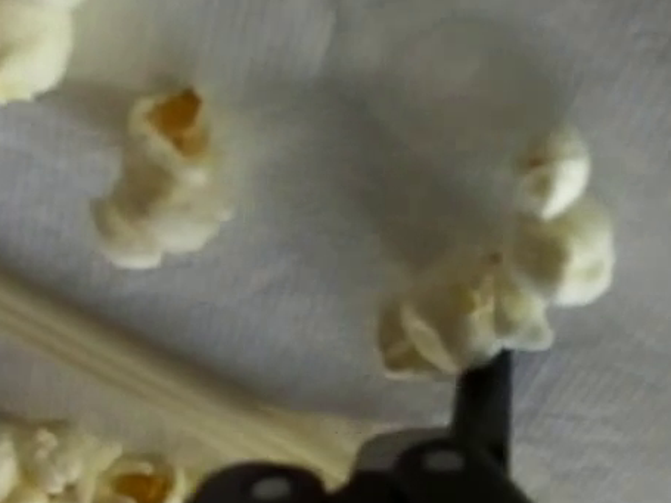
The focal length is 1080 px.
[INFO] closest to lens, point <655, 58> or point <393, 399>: Point <655, 58>
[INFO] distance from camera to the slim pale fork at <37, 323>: 15.9 cm
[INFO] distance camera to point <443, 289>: 14.6 cm
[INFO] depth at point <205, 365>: 16.4 cm
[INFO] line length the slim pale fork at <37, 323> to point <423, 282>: 5.5 cm
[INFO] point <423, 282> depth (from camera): 14.8 cm
